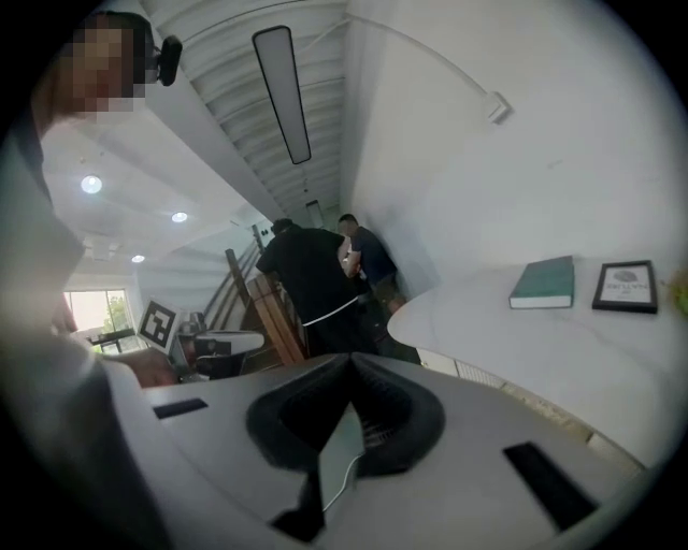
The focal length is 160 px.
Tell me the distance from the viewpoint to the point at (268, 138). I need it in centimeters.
about 127.6 centimeters
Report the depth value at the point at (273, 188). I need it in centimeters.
about 212.0 centimeters
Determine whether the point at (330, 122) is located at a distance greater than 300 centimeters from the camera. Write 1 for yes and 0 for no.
0
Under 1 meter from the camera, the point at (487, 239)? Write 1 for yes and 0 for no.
1
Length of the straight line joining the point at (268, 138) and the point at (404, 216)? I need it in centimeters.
about 158.0 centimeters
